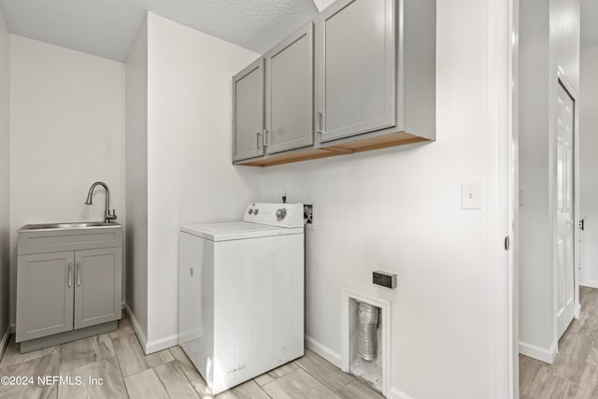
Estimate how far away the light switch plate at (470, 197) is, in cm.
131.3
